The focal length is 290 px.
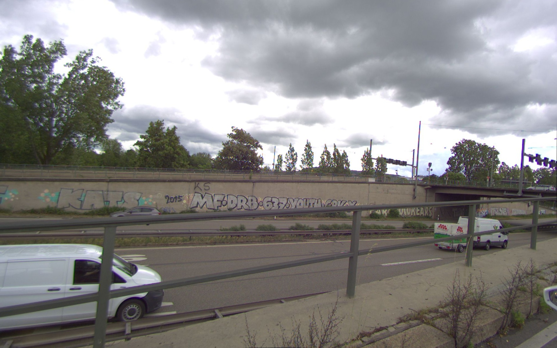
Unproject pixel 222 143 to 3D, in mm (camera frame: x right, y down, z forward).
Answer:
(-9575, -5246, 47411)

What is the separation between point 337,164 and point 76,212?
51650 mm

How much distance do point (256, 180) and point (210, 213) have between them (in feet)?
24.6

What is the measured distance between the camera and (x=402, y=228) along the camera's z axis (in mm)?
30025

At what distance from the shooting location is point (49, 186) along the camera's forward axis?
26.4 meters

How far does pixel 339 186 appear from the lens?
45.4 m

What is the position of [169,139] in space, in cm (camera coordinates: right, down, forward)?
(-1612, -510, 4145)

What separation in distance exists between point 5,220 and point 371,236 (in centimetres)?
2909

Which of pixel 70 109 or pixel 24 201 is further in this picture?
pixel 70 109

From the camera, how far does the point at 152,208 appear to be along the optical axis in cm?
2626

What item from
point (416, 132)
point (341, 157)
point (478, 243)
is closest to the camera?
point (478, 243)

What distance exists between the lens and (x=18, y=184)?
83.1 feet

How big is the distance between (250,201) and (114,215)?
15659 mm

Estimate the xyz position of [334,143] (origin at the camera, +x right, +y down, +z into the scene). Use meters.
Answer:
(13.04, -7.66, 69.13)

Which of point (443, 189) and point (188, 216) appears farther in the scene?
point (443, 189)

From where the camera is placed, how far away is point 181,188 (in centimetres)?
3241

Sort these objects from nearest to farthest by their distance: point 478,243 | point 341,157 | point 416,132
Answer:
point 478,243, point 416,132, point 341,157

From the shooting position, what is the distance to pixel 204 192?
110 feet

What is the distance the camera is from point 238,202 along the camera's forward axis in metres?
36.0

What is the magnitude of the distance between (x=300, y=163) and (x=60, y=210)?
126ft

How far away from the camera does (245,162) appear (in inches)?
1826

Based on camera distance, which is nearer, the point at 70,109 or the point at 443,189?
the point at 70,109

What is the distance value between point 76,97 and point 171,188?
1805cm
